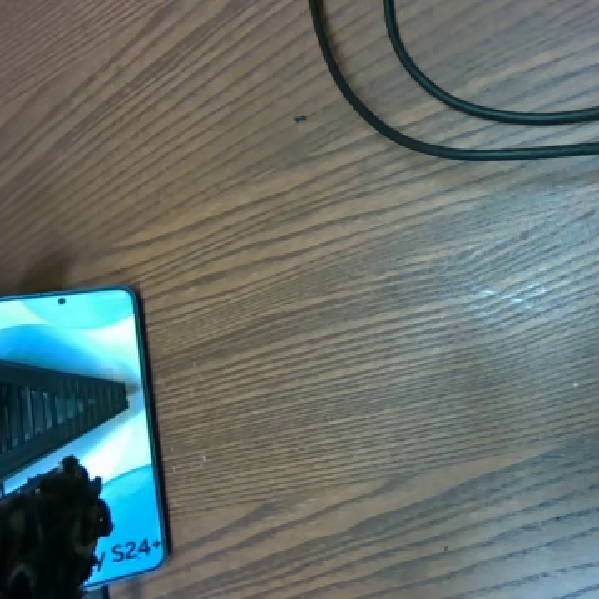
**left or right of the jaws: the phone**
left

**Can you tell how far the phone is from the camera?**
0.302 m

